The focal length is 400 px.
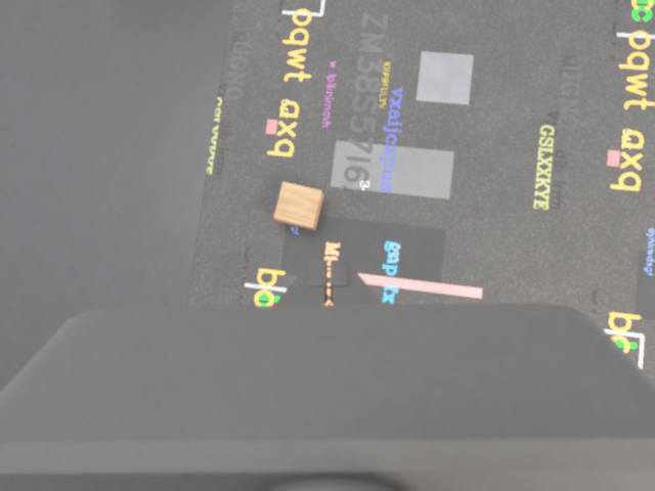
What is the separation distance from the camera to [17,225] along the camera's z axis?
1.081m

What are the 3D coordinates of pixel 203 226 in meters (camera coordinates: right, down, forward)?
(-0.110, -0.017, 0.355)

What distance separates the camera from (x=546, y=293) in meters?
0.328

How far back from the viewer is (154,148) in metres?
1.069

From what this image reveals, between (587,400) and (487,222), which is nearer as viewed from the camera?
(587,400)

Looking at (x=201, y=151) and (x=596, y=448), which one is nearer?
(x=596, y=448)

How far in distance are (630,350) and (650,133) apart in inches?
7.01

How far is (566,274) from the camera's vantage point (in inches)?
12.90

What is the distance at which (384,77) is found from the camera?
1.160 ft

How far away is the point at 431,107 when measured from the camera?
34.8 cm

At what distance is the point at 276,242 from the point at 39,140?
3.580 ft

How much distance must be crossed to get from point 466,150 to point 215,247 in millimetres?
232

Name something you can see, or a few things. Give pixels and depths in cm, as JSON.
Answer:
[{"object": "block", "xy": [299, 206], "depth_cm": 33.1}]

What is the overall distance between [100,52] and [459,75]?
112.2cm

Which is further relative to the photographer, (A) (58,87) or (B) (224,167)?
(A) (58,87)

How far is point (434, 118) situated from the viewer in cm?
34.7

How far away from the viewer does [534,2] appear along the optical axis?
1.144ft

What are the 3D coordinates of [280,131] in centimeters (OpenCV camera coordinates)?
(-4.1, -10.1, 35.7)
